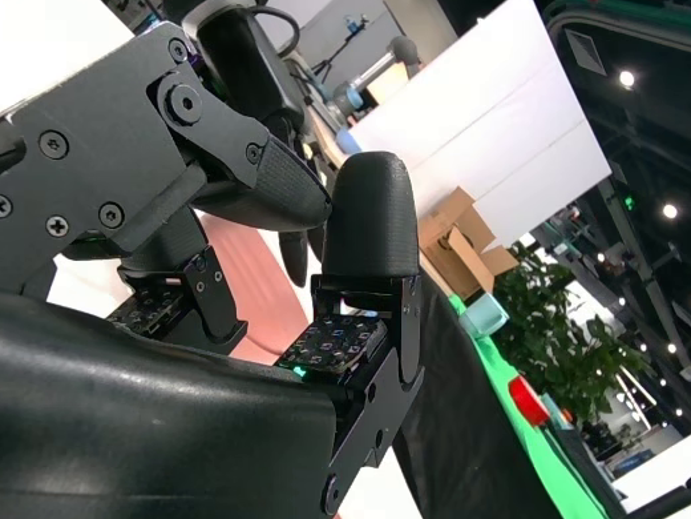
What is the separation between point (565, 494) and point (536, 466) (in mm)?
63

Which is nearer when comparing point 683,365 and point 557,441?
point 557,441

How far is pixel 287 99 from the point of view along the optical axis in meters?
0.316

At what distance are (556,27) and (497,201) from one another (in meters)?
2.384

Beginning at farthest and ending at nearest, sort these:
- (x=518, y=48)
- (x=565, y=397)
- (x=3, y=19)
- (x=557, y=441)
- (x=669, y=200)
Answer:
(x=669, y=200) > (x=565, y=397) > (x=518, y=48) > (x=557, y=441) > (x=3, y=19)

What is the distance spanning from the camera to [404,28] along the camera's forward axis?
451.6cm

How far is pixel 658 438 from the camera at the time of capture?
4265 mm

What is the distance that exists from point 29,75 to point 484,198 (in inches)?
93.17

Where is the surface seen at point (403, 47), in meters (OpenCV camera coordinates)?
(0.300, -1.102, 2.759)

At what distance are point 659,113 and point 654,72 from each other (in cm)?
32.0

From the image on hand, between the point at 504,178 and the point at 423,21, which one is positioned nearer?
the point at 504,178

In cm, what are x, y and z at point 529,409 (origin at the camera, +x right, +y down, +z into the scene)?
(37.5, 30.5, 105.3)

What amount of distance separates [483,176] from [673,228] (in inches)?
114.89

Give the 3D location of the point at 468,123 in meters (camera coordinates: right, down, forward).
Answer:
(0.569, -0.630, 2.448)

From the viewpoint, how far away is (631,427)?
4.195 metres

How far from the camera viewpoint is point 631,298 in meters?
4.801

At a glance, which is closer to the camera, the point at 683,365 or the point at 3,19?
the point at 3,19

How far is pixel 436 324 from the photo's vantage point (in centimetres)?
119.0

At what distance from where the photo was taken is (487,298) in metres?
1.174

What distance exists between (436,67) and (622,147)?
9.708ft

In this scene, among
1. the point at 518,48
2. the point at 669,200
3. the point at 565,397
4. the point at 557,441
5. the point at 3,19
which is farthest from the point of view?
the point at 669,200

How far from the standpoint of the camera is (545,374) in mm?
3481

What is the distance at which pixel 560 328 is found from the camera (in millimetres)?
3577
